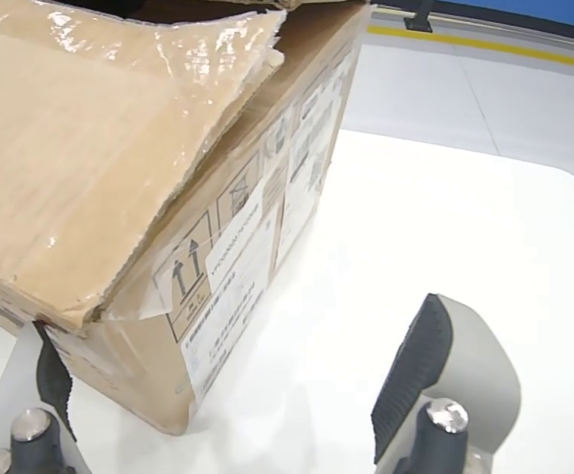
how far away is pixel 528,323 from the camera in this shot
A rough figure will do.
30 centimetres

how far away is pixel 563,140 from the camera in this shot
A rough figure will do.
159 centimetres

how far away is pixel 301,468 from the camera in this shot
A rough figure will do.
22 centimetres

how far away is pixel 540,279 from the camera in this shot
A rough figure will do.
33 centimetres

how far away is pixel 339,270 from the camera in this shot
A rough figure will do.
32 centimetres

